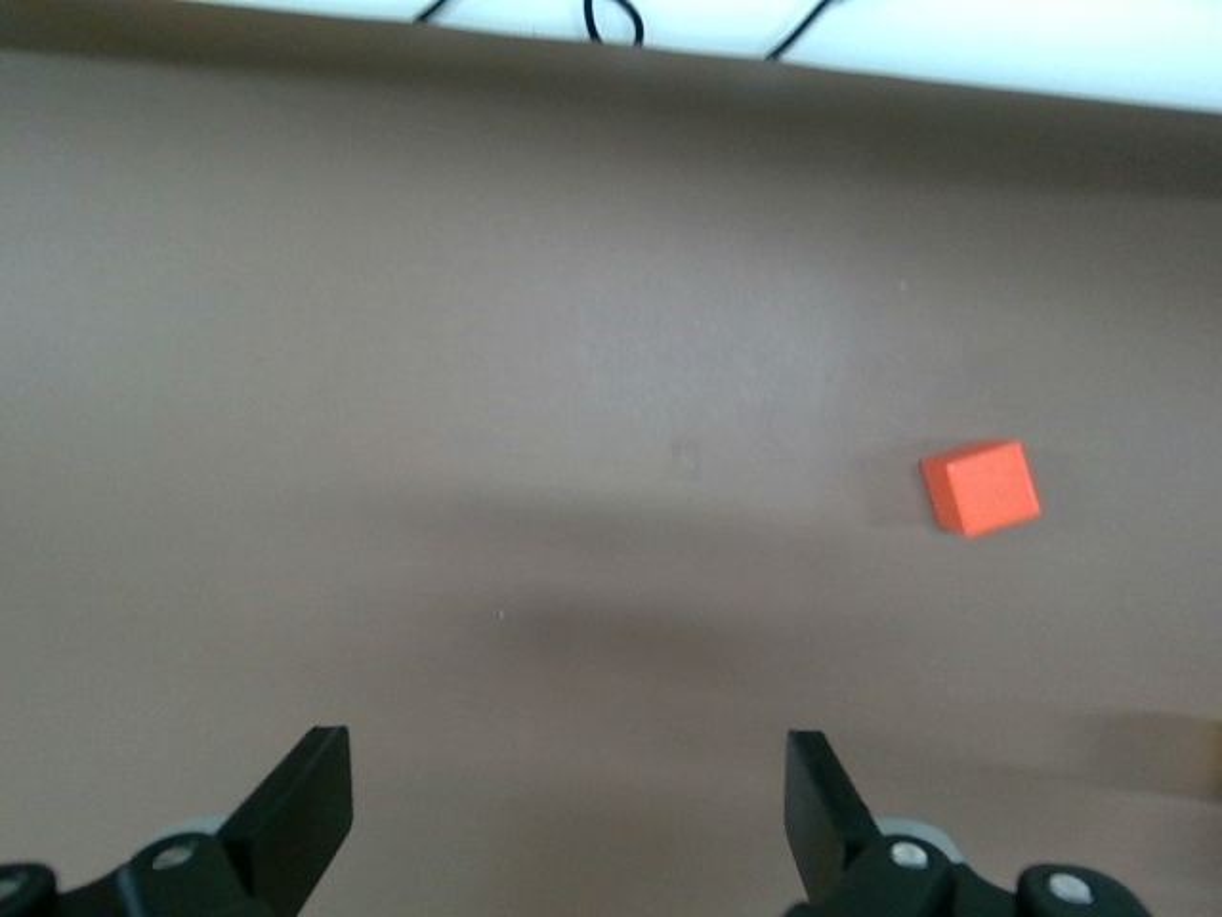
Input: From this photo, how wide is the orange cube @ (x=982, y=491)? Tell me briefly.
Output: The orange cube @ (x=982, y=491) is roughly 6.2 cm across.
